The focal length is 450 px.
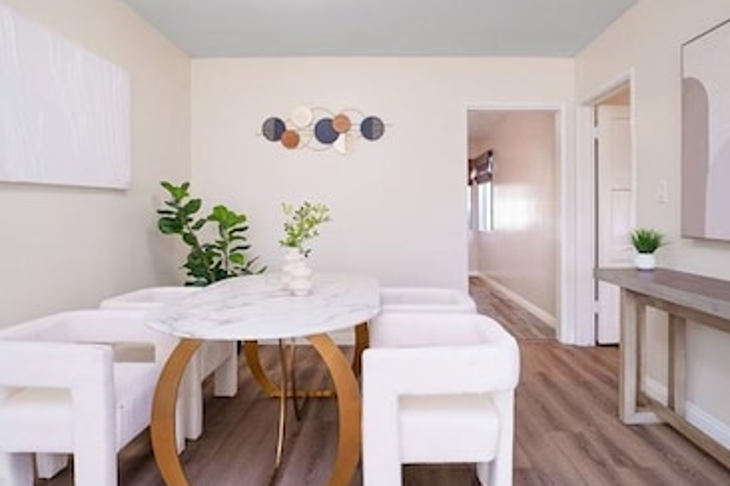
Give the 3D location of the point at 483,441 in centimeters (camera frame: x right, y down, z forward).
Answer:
(42, 66, 156)

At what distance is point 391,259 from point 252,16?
2.13 meters

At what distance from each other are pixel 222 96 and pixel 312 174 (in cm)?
101

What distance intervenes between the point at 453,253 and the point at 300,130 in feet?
5.48

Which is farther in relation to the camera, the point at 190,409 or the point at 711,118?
the point at 190,409

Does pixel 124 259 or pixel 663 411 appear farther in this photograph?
pixel 124 259

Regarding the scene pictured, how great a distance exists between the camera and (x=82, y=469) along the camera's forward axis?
167 cm

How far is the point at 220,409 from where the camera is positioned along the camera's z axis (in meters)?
2.75

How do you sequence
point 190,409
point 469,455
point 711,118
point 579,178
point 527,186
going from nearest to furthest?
1. point 469,455
2. point 711,118
3. point 190,409
4. point 579,178
5. point 527,186

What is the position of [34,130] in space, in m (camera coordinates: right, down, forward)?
(-1.51, -0.54, 2.17)

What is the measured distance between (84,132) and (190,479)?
71.5 inches

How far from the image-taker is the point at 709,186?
1942mm

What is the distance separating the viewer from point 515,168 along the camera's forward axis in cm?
557

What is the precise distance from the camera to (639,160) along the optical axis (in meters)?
2.63

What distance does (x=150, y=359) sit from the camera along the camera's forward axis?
256 centimetres

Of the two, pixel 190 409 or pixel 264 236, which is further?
pixel 264 236

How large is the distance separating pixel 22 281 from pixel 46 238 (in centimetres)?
24

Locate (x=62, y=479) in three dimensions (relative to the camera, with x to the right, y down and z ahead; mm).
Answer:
(-1232, 959, 2077)

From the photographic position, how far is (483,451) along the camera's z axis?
61.6 inches

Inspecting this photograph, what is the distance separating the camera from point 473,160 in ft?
25.4

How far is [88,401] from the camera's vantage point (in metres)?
1.61

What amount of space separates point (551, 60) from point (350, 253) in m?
2.37

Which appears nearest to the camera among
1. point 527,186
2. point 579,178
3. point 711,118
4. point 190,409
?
point 711,118
